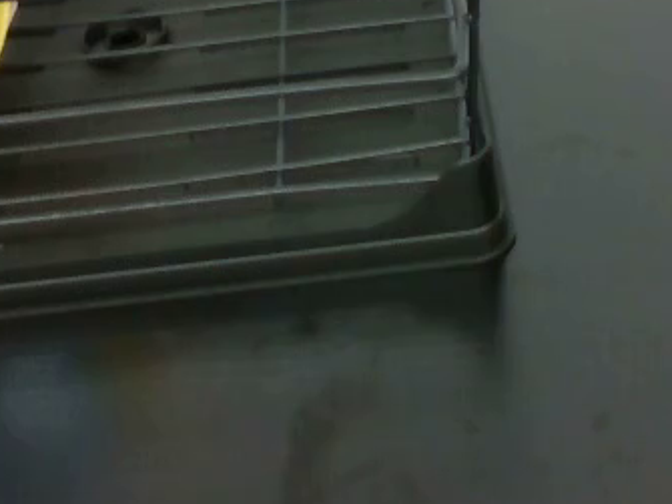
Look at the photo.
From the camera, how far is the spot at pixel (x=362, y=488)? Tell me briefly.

The spot at pixel (x=362, y=488) has a depth from the camera of 0.373m.

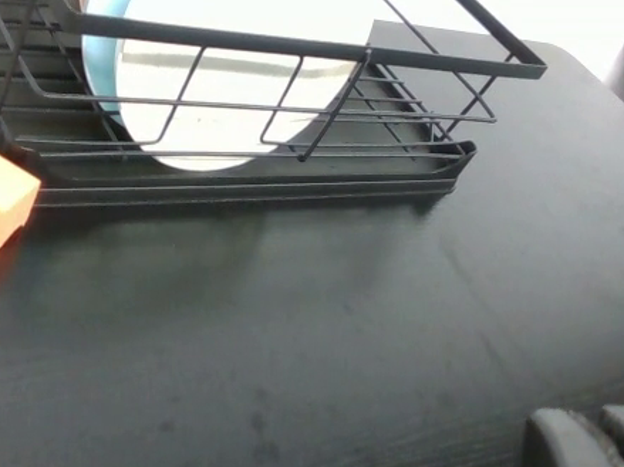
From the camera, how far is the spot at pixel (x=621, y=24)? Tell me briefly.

The spot at pixel (x=621, y=24) has a depth from the camera of 1.346m.

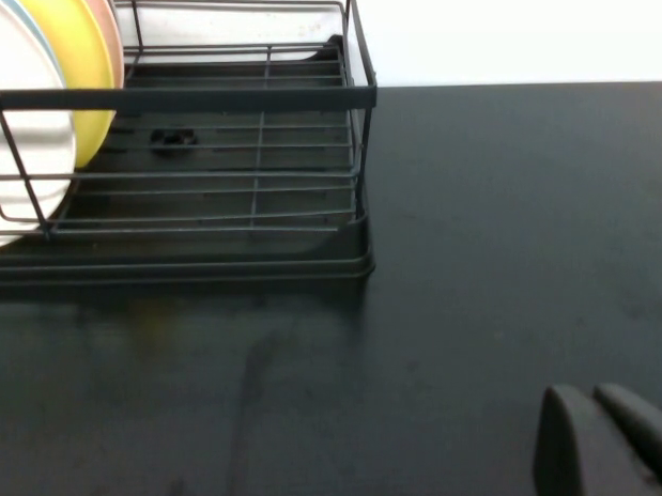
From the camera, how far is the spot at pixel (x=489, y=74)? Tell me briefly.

The spot at pixel (x=489, y=74) has a depth from the camera of 0.681m.

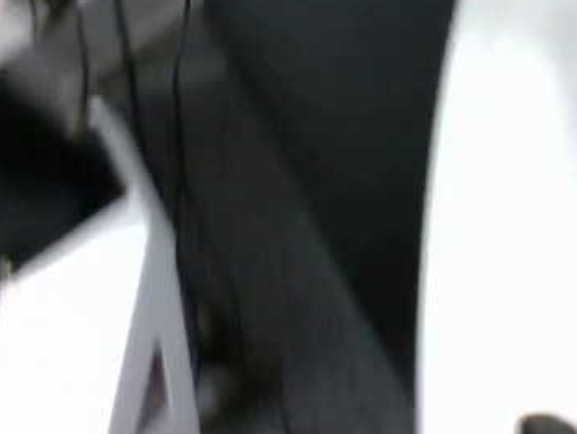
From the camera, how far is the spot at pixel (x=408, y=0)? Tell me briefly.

The spot at pixel (x=408, y=0) has a depth from the camera of 0.546m.

